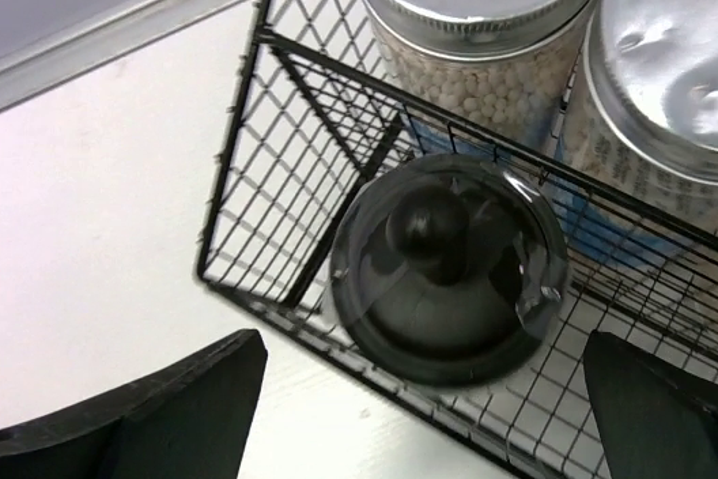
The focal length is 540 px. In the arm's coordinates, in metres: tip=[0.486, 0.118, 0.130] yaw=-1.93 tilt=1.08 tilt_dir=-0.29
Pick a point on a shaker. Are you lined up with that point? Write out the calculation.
Shaker: pixel (446, 270)
Where the gripper would land if it went straight down: (421, 342)
Gap right in the image ≈ 0.011 m
Gap up in the image ≈ 0.013 m
Image right, in the arm's axes = (cos(yaw), sin(yaw)) = (cos(-1.93), sin(-1.93)) = (-0.352, -0.936)
Image up, in the arm's axes = (-sin(yaw), cos(yaw)) = (0.936, -0.352)
Move = gap right * image right + gap up * image up = 0.011 * (-0.352, -0.936) + 0.013 * (0.936, -0.352) = (0.008, -0.015) m
New position = tip + move = (0.486, 0.118) + (0.008, -0.015) = (0.494, 0.103) m
Distance to move = sqrt(0.008^2 + (-0.015)^2) = 0.017 m
Lined up (within 0.02 m)? 0.017 < 0.02, so yes
